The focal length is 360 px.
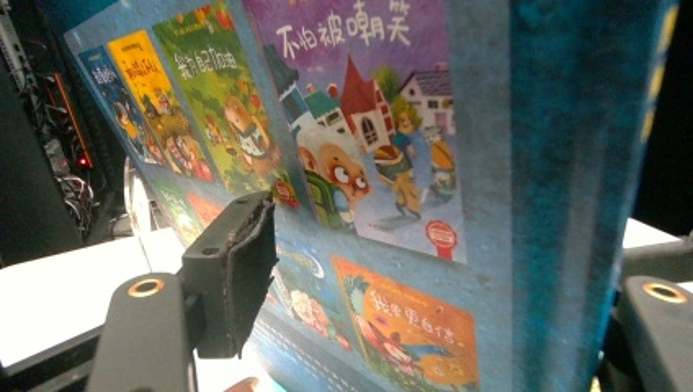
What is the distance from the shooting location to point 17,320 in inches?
14.17

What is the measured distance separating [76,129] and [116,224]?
0.489 meters

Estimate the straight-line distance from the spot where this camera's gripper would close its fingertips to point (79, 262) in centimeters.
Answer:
49.5

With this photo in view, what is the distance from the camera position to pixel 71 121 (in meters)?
1.650

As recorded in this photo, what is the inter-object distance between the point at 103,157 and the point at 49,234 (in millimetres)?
578

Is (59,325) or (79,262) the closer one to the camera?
(59,325)

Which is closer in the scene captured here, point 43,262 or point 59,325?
point 59,325

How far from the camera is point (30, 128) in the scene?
1.199 meters

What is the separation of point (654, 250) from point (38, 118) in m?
2.091

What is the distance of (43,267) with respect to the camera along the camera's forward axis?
44.6 centimetres

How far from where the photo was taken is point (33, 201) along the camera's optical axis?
126.7 centimetres

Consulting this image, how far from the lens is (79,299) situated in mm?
385

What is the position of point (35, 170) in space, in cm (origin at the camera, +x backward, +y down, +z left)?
(-124.4, -9.0, 110.1)

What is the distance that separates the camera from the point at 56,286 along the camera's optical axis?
1.331 feet

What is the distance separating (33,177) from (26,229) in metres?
0.201

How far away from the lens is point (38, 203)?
1278mm

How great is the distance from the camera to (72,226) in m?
1.374

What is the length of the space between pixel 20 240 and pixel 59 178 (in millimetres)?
307

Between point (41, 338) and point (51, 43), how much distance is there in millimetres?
1750

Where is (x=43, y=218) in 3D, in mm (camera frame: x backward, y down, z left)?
(-1302, 82, 1123)

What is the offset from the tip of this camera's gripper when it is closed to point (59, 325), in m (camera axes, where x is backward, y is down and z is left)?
(-0.241, 0.124, 0.299)

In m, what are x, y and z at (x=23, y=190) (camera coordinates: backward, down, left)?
(-1.238, -0.020, 1.135)
